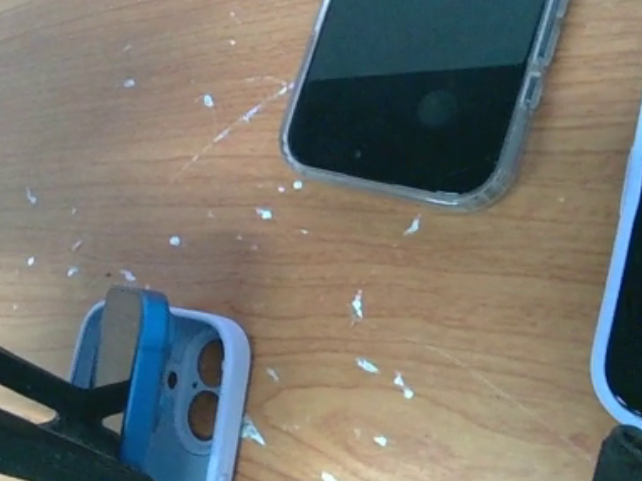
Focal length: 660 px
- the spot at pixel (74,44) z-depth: 30.1 cm
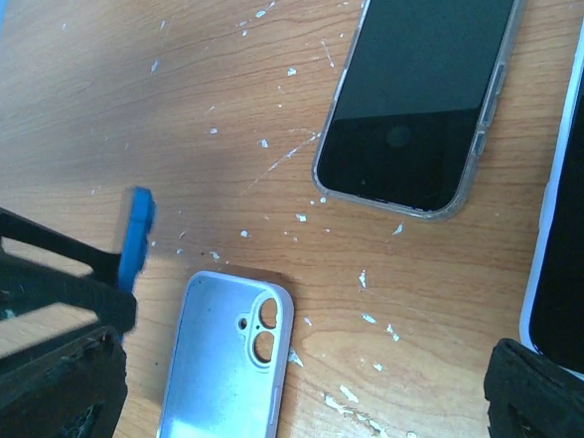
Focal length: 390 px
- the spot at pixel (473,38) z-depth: 16.3 cm
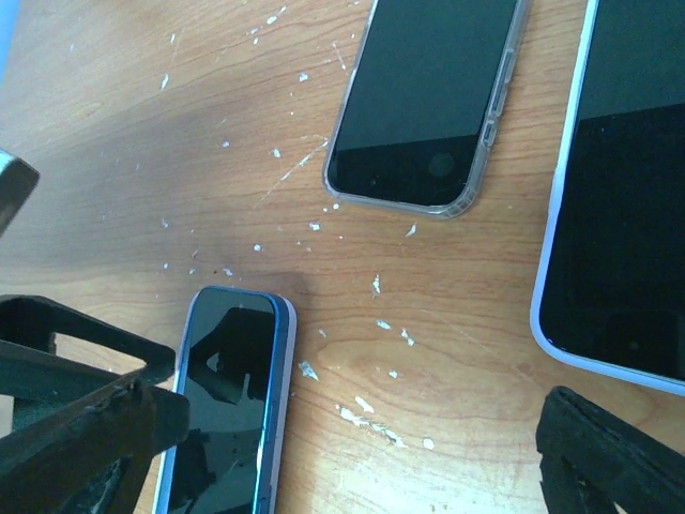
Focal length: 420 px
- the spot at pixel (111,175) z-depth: 34.9 cm
